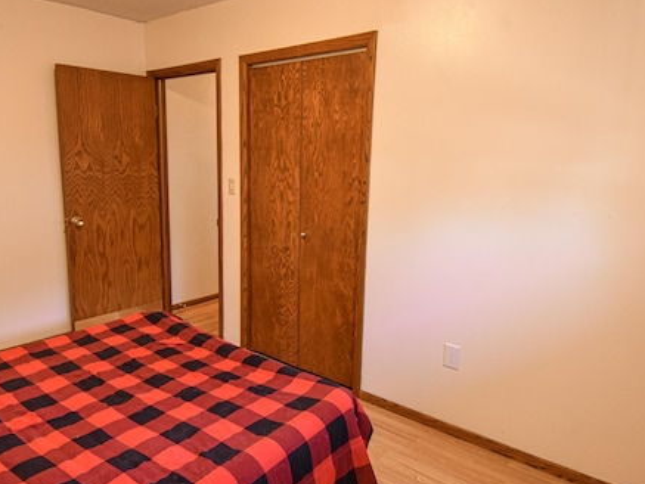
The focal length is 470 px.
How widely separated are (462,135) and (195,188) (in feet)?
8.39

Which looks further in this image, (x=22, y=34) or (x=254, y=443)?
(x=22, y=34)

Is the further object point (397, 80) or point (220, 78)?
point (220, 78)

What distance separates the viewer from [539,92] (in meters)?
2.07

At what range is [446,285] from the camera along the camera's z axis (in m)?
2.40

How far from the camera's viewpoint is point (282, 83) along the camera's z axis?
282 cm

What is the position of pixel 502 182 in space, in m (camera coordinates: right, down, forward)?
(0.81, -0.27, 2.20)

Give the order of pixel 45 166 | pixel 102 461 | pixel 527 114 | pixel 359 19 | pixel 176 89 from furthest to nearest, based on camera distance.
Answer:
pixel 176 89 → pixel 45 166 → pixel 359 19 → pixel 527 114 → pixel 102 461

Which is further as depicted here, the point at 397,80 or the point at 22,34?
the point at 22,34

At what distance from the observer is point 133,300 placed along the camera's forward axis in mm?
3557

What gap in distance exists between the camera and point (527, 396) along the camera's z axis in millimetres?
2244

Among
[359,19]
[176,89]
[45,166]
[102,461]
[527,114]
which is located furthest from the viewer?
[176,89]

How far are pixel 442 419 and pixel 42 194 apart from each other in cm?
291

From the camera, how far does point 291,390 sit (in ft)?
5.74

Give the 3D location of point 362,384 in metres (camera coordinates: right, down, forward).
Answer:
(0.23, 0.84, 2.78)

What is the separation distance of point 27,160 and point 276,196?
171 cm

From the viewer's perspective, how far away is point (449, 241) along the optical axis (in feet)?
7.77

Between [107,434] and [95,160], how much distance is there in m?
2.32

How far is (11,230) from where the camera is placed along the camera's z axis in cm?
292

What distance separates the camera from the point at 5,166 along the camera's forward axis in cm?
285

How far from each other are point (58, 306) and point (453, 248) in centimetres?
274

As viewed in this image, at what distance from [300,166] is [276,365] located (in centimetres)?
132

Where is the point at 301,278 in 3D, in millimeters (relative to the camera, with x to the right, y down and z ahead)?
(-139, 229, 2945)
